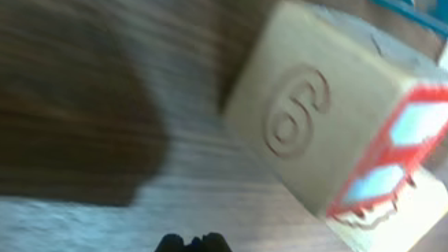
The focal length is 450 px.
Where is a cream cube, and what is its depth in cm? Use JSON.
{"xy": [345, 104], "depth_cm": 7.3}
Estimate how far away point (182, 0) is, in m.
0.07
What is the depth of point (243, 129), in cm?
9.1
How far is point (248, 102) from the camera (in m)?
0.09
